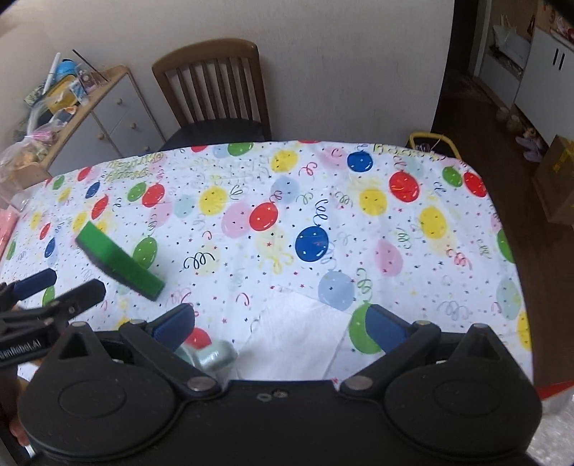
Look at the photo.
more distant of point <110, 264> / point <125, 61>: point <125, 61>
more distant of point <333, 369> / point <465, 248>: point <465, 248>
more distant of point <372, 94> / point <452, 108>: point <452, 108>
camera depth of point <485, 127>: 139.4 cm
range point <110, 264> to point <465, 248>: 38.4 cm
